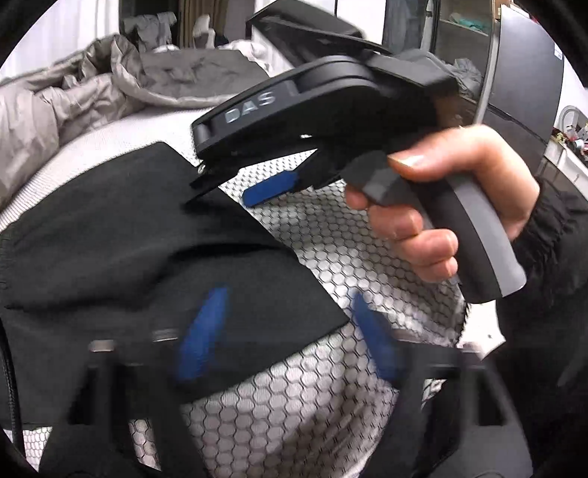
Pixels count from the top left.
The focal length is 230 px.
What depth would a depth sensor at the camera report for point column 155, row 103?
47.3 cm.
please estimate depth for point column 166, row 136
40.5 cm.
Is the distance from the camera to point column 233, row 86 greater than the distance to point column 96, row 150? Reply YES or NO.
YES.
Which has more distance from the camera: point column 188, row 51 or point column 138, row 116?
Point column 188, row 51.
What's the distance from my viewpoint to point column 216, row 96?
50.2 cm.
